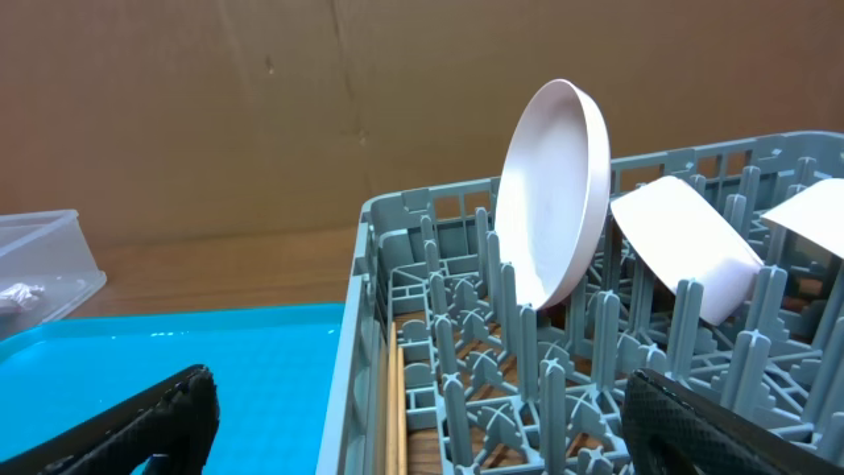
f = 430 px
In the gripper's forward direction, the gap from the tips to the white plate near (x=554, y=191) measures 28 centimeters.
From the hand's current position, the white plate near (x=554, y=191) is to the right.
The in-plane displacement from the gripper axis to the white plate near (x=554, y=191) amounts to 11 centimeters right and 5 centimeters down.
